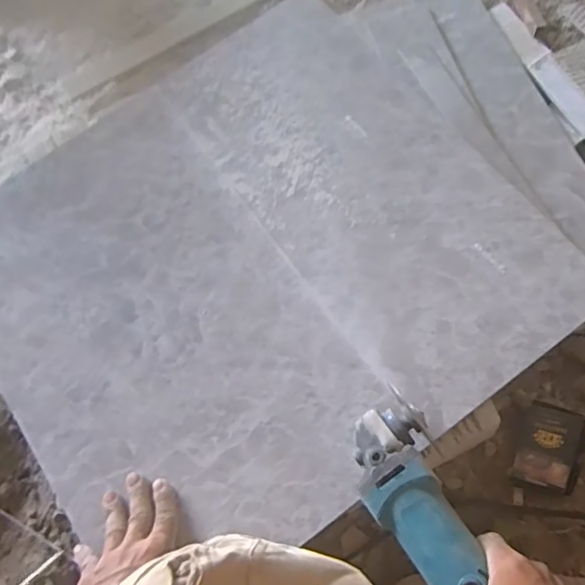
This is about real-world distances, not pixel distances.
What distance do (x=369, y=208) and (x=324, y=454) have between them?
0.29 m

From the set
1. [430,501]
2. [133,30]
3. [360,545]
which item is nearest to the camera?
[430,501]

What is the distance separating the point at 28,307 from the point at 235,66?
400 mm

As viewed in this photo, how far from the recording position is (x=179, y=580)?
32.3 cm

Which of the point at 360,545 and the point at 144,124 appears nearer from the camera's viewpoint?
the point at 360,545

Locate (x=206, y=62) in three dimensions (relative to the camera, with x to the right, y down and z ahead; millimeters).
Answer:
(-102, -296, 808)

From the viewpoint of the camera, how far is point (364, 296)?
0.61 m

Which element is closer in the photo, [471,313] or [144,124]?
[471,313]

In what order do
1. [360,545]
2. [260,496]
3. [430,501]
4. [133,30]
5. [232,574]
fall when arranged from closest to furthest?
[232,574]
[430,501]
[260,496]
[360,545]
[133,30]

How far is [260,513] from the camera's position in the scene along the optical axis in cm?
53.3

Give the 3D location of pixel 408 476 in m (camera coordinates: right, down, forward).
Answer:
(0.099, 0.158, 0.442)

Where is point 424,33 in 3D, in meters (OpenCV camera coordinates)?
(0.209, -0.390, 0.876)

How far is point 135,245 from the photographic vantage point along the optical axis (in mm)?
717

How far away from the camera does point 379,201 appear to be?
0.65 meters

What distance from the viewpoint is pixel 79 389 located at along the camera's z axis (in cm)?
65.3

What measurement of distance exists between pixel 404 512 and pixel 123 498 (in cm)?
29.7

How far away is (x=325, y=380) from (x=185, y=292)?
0.20 m

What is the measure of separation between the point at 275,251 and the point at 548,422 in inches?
14.78

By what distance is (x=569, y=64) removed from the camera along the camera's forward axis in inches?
31.19

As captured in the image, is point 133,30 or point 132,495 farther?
point 133,30

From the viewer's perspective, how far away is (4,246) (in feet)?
2.48

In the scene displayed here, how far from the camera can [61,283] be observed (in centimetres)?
71.4

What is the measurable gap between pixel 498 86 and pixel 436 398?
513 millimetres
